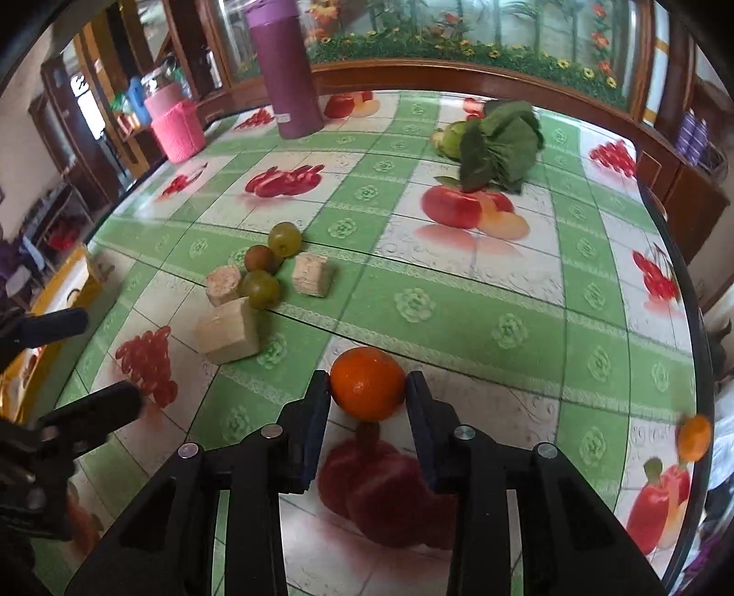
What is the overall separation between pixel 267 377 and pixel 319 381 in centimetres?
5.5

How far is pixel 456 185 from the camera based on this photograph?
0.223m

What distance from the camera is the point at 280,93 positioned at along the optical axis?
10.56 inches

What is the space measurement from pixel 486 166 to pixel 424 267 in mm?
115

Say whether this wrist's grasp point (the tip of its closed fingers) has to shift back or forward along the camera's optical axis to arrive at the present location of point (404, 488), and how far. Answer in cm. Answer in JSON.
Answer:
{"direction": "back", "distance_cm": 1.9}

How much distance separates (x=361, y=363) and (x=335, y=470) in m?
0.058

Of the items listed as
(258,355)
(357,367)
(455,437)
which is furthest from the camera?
(258,355)

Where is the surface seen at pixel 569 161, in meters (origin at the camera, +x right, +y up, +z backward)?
(0.248, 0.175, -0.240)

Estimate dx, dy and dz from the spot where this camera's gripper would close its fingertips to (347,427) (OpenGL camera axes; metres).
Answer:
(-0.009, -0.023, -0.001)

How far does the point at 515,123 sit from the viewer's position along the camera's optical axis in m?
0.171

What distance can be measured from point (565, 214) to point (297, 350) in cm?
24.4

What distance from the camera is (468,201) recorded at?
8.28 inches

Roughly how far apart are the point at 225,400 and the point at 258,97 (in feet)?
4.573

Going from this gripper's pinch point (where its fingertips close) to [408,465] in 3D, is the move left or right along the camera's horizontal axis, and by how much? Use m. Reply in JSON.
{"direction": "right", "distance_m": 0.019}

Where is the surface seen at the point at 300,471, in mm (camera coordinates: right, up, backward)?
(-17, -45, -66)

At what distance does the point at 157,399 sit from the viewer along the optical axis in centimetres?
14.5

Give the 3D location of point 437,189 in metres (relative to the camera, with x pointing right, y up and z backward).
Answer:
(0.063, 0.100, -0.222)

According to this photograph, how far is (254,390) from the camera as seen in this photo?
0.475ft

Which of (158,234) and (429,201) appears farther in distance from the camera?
(158,234)

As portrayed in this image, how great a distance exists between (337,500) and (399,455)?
0.037 metres

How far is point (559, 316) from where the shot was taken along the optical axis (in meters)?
0.146

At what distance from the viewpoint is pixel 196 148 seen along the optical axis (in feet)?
1.201

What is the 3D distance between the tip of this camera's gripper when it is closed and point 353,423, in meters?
0.023

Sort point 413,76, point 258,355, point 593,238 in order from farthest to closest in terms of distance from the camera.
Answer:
point 413,76, point 593,238, point 258,355

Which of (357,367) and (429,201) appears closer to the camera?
(357,367)

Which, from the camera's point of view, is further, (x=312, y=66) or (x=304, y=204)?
(x=312, y=66)

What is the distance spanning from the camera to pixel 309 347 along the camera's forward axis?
0.156 meters
